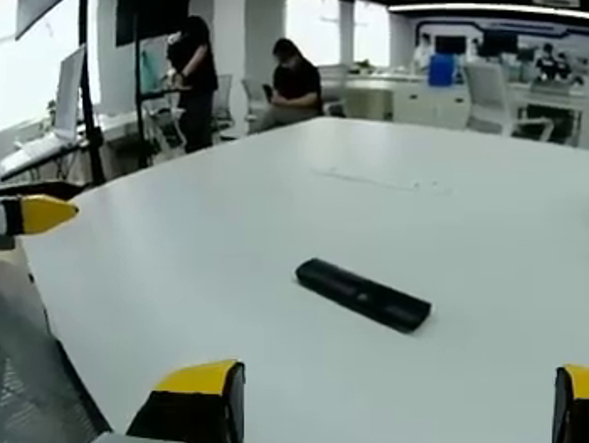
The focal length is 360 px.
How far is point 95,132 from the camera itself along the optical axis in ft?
3.091

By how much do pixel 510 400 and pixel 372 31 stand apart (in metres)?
5.696

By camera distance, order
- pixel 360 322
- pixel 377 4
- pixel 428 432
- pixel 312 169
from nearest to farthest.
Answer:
pixel 428 432, pixel 360 322, pixel 312 169, pixel 377 4

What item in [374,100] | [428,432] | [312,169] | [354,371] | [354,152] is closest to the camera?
[428,432]

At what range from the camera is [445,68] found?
9.373ft

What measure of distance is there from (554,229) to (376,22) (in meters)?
5.479

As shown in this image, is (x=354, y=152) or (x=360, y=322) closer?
(x=360, y=322)

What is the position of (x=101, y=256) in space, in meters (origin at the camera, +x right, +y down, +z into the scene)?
(-0.293, 0.056, 0.476)

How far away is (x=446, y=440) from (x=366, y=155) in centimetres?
70.3

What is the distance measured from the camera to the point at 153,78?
66.21 inches

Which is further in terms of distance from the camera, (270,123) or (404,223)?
(270,123)

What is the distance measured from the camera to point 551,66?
357.7 cm

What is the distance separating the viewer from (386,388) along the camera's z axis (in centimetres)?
24.1

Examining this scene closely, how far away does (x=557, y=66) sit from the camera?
353.0 centimetres

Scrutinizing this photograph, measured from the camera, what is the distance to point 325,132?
43.36 inches

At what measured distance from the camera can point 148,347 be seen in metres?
0.308

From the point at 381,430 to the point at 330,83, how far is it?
272.6 centimetres

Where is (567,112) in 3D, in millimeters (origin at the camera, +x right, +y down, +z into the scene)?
(1852, -759, 1832)

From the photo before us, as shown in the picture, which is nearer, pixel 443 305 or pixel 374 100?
pixel 443 305

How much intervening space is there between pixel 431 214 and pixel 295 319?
28.2 centimetres

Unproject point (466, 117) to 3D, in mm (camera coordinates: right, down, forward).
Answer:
(1182, -734, 2190)

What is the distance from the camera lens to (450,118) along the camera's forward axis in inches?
90.55

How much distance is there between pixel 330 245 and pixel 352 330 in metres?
0.160
